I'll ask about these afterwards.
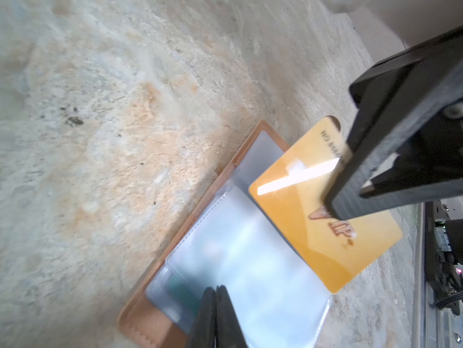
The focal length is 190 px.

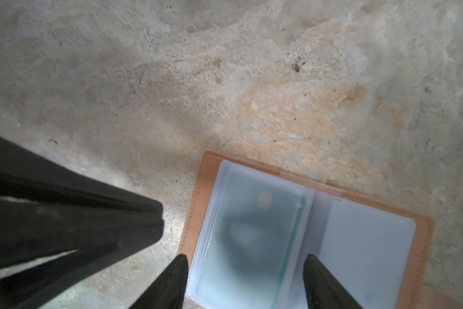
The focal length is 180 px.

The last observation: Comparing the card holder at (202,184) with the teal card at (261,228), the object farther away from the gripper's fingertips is the card holder.
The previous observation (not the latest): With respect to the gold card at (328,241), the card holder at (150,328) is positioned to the left in the frame.
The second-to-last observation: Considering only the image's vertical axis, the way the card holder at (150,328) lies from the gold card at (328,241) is down.
